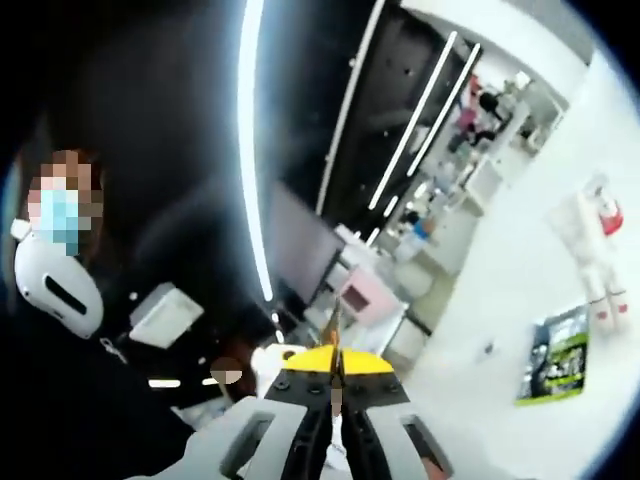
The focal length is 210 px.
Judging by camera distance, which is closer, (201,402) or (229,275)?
(229,275)

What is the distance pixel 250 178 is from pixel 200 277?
1617 millimetres

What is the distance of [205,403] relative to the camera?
3564 mm

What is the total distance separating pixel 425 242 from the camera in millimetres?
2813

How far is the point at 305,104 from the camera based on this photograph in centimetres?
218.8

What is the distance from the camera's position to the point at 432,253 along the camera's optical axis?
2.749 metres

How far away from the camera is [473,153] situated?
2.874 m

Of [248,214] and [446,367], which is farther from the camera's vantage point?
[248,214]

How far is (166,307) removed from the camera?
1887mm

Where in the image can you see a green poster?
(553,355)

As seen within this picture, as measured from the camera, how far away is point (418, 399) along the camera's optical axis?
0.394m

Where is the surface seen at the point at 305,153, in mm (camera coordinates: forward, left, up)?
(2822, 394, 1394)

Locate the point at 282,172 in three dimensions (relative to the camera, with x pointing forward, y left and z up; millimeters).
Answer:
(2739, 695, 1073)

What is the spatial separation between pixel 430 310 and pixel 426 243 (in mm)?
939

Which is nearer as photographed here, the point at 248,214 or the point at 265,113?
the point at 265,113

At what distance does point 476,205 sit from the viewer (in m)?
2.054

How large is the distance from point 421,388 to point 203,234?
2.606m

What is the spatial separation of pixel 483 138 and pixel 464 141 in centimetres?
50.3
